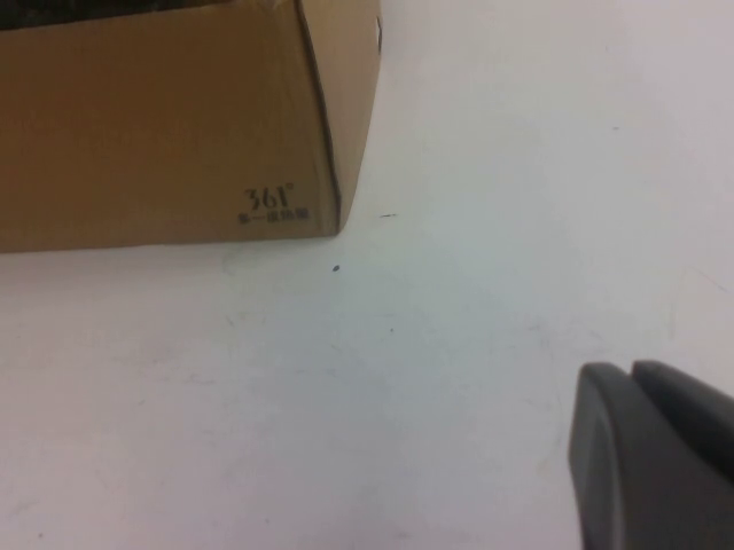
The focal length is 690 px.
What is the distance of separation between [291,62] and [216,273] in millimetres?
114

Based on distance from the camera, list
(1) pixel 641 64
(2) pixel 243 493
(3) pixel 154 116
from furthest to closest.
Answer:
(1) pixel 641 64, (3) pixel 154 116, (2) pixel 243 493

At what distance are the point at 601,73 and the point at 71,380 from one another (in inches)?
13.72

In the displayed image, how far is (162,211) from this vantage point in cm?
35.1

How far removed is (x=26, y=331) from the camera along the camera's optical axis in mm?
336

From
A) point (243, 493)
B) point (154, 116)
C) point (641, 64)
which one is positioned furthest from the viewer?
point (641, 64)

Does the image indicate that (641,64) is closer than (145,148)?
No

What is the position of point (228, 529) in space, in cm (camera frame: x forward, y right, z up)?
(24.1, -4.4, -8.6)

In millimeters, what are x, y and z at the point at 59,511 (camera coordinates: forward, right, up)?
(257, -110, -85)

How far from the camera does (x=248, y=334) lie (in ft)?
1.02

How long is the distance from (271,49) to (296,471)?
167mm

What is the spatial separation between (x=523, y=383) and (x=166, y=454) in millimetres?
140

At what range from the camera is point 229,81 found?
29.4 cm

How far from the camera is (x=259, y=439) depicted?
267mm

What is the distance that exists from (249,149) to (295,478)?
0.495 feet

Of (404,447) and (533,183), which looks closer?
(404,447)

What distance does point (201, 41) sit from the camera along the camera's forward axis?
283mm

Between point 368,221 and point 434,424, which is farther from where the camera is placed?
point 368,221

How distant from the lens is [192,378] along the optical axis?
295mm

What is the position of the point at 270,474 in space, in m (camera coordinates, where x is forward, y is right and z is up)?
(0.254, -0.032, -0.071)

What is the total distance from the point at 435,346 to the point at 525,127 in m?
0.17

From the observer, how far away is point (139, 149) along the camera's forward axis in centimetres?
32.4

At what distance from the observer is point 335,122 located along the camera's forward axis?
0.32m
